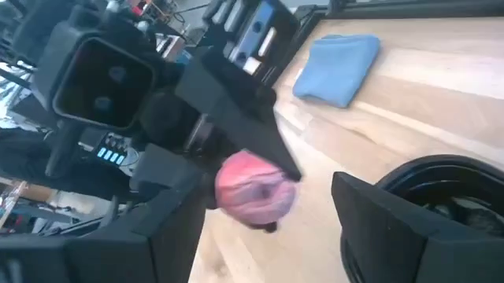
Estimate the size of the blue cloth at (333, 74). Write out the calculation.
True size ≈ 12.4 cm
Opposite edges: (321, 102), (351, 35)
Size in pixels = √((351 − 321)² + (102 − 35)²) = 73 px
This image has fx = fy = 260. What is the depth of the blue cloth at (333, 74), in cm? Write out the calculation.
Distance from the camera = focal length × true size / size in pixels = 260 × 12.4 / 73 = 44.2 cm
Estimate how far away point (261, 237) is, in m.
0.40
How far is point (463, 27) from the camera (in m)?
0.32
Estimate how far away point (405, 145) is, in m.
0.30
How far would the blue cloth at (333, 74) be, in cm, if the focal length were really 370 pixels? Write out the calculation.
Distance from the camera = focal length × true size / size in pixels = 370 × 12.4 / 73 = 62.8 cm
